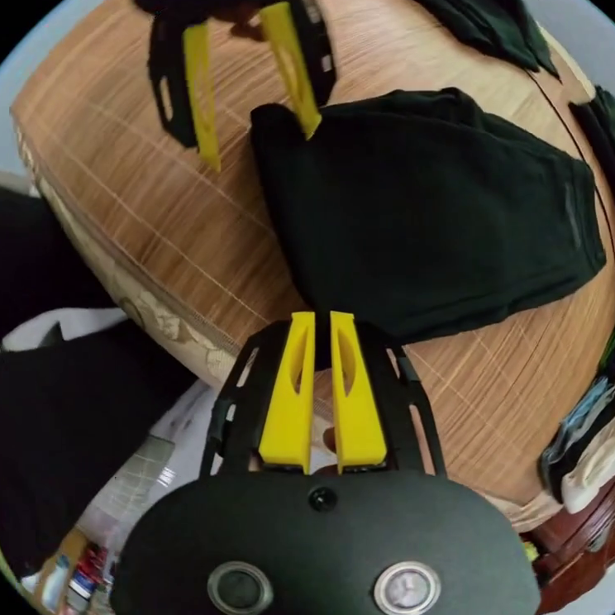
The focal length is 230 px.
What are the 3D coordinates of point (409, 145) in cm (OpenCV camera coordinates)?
(9.7, -16.3, 18.4)

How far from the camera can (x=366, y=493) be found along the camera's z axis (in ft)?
0.135

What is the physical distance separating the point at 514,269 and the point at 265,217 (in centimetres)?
29.9

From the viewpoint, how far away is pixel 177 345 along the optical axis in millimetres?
226

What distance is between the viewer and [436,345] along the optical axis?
23.9cm

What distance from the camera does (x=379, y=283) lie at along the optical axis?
20.5cm

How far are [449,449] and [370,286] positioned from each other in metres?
0.285

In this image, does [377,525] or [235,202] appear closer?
[377,525]

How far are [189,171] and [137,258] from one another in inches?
4.00

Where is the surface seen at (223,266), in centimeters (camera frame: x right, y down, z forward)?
(-8.1, -4.0, 21.3)

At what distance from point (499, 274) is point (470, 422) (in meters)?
0.221

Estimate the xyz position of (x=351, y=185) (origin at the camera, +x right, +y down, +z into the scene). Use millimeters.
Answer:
(38, -111, 191)

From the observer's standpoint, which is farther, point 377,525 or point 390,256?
point 390,256

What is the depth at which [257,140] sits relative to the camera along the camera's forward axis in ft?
0.602

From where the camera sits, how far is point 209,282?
21.4 centimetres

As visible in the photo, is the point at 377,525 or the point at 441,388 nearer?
the point at 377,525

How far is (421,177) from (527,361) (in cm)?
33.3

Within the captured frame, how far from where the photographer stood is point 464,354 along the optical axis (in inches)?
9.57

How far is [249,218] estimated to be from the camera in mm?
208

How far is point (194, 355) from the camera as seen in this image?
0.749ft

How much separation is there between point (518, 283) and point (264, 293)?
309 millimetres
